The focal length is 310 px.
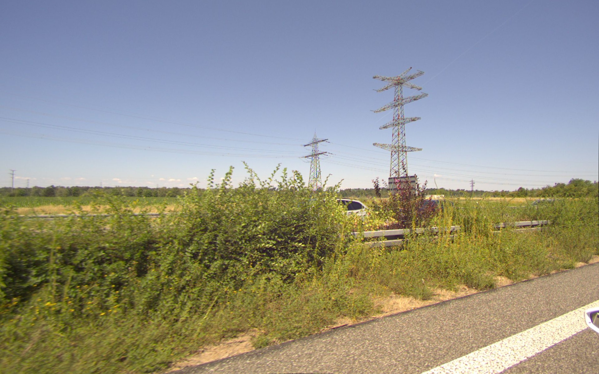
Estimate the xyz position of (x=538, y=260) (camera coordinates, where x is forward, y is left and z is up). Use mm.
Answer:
(5892, -4540, -1318)

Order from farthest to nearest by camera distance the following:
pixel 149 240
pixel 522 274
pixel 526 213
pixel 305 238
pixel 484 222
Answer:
pixel 526 213
pixel 484 222
pixel 522 274
pixel 305 238
pixel 149 240

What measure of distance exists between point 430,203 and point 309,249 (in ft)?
11.1

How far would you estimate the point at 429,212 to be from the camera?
6.46 m

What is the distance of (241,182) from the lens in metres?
4.90

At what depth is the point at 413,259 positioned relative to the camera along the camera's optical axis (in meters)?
5.30

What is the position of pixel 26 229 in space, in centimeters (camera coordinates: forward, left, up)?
(339, 304, -43)

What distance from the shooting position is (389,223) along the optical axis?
646 centimetres

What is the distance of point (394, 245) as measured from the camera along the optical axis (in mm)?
6560

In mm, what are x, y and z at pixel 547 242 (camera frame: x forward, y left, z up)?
(7551, -6036, -1261)

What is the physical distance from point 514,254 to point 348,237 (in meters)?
3.49

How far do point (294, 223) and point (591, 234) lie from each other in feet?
30.8

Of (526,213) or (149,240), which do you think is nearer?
(149,240)

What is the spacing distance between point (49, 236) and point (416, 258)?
5447mm

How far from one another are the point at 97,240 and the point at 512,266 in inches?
256

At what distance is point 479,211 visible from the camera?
705cm

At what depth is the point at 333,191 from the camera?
499 cm

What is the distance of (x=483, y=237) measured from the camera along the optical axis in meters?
6.55

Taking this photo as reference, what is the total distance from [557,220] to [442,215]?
4.36 metres

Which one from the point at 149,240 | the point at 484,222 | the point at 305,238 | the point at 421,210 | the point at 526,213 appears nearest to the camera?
the point at 149,240

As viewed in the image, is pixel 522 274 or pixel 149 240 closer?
pixel 149 240

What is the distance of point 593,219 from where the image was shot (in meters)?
10.2

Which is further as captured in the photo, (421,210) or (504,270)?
(421,210)
